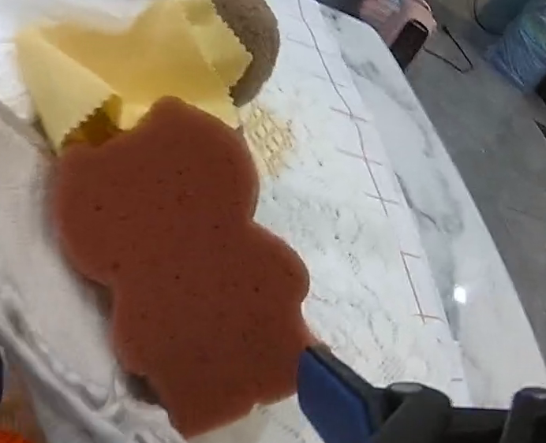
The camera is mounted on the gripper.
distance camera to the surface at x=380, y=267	37.1 cm
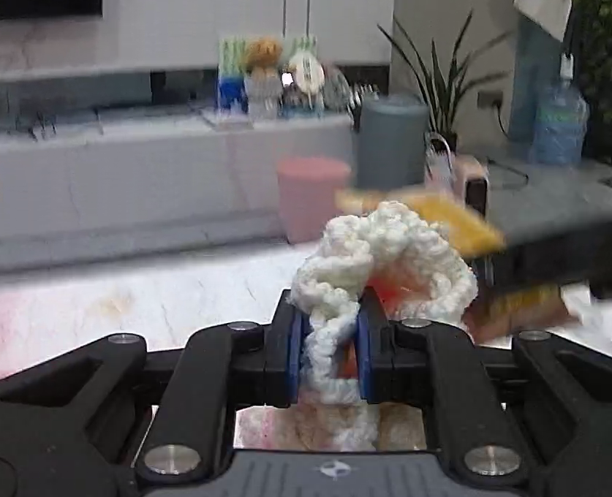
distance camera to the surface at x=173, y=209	182.0 cm
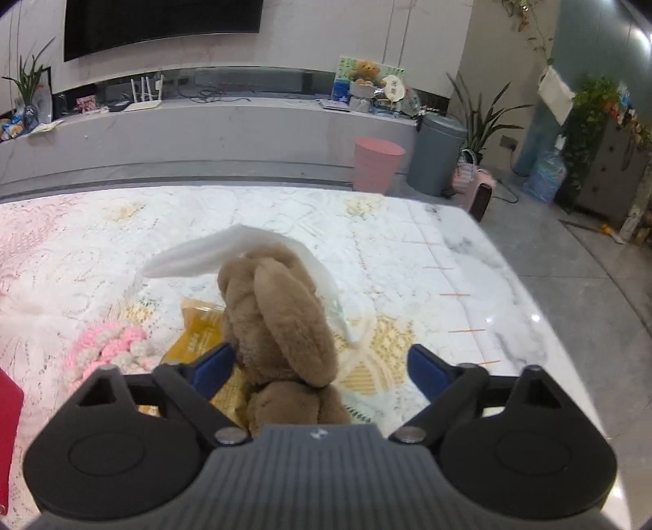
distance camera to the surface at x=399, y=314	27.4 cm
